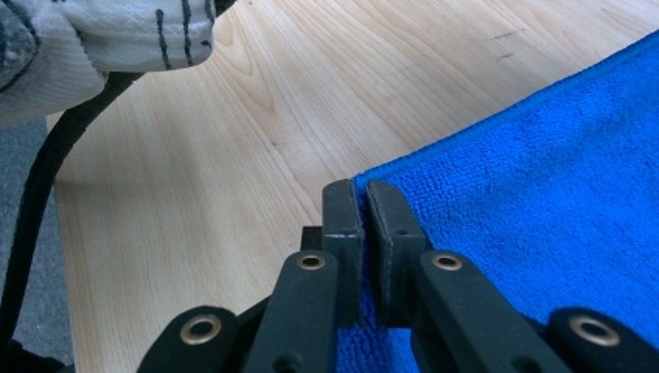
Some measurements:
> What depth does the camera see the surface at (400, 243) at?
7.5 centimeters
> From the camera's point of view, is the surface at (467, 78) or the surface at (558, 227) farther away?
the surface at (467, 78)
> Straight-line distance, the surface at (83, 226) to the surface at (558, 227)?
23.5 centimeters
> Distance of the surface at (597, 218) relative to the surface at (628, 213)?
1.7 centimeters
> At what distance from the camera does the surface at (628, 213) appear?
16.4 centimeters
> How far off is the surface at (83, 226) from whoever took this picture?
17.0 centimeters
